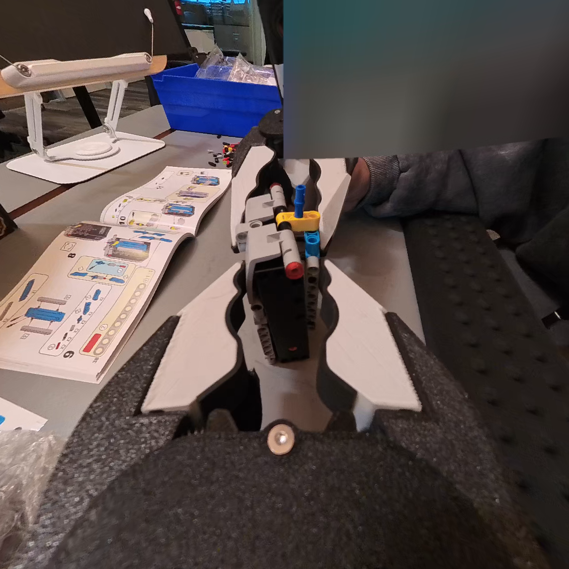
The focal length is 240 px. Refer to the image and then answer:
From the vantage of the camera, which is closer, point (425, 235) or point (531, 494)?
point (531, 494)

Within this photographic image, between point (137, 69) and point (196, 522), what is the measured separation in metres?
0.571

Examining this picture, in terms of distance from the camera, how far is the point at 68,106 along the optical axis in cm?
305.3

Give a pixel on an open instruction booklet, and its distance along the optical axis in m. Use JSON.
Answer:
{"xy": [92, 277], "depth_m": 0.233}

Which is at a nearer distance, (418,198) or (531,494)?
(531,494)

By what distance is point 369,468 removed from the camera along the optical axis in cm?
4.7

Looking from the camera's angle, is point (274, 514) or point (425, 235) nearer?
point (274, 514)

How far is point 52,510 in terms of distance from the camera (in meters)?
0.045

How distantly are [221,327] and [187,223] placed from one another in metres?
0.254

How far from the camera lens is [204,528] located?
0.131ft

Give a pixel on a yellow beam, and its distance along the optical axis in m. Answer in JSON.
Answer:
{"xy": [300, 220], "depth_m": 0.124}

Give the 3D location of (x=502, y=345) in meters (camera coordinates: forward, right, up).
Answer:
(0.189, 0.173, -0.048)

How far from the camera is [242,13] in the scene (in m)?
4.413

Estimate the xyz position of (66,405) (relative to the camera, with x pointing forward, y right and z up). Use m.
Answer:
(0.166, -0.151, -0.084)

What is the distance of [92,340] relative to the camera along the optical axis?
0.642ft

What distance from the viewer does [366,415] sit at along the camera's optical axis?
0.211 ft

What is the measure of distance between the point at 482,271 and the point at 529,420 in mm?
145

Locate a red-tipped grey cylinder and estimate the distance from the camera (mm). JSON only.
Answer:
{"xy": [294, 271], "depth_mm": 105}

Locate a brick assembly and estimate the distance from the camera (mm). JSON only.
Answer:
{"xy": [283, 317], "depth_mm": 138}

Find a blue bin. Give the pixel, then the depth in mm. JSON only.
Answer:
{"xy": [215, 98], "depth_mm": 501}

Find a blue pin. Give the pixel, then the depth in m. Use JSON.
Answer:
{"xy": [299, 197], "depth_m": 0.118}

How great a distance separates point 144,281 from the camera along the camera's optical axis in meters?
0.233

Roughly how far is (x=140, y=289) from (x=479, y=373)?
290 mm
